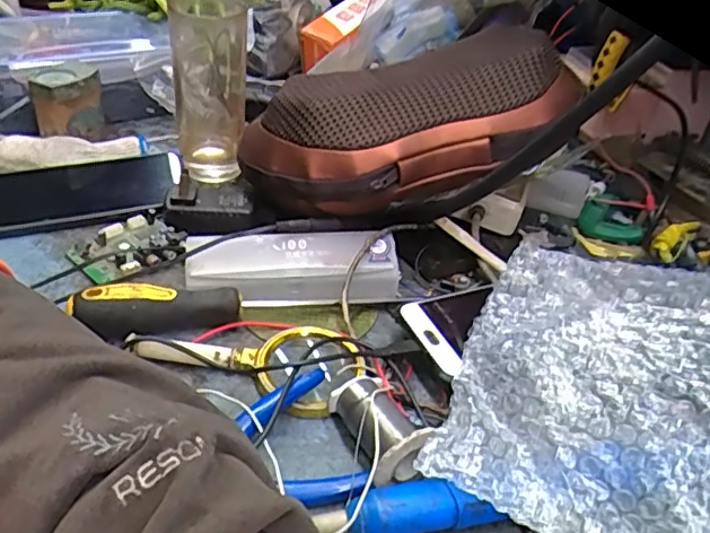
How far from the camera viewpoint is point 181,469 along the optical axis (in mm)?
229

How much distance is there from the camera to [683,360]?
1.026ft

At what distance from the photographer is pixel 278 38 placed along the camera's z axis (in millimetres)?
723

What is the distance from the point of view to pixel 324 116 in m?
0.465

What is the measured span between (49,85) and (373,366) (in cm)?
38.4

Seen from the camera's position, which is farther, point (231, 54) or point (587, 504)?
point (231, 54)

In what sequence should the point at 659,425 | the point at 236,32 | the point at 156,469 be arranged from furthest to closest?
the point at 236,32 → the point at 659,425 → the point at 156,469

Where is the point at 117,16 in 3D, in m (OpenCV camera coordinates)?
(-0.271, -0.286, 0.730)

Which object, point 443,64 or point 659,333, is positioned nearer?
point 659,333

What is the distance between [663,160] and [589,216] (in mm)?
83

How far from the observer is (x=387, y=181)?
0.466m

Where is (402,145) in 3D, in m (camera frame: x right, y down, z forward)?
(0.035, -0.088, 0.464)

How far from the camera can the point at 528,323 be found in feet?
1.223

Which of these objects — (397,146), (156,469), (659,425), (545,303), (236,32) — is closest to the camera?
(156,469)

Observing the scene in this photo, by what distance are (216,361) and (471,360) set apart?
0.162 metres

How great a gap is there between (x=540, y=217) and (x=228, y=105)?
325 mm

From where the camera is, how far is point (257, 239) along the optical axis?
47.9 cm

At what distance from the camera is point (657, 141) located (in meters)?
0.632

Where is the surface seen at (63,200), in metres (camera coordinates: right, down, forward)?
(-0.294, -0.067, 0.643)

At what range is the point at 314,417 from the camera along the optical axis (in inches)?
15.46

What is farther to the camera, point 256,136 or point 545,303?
point 256,136

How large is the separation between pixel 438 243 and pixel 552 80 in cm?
15.1

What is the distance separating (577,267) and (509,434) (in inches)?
4.93
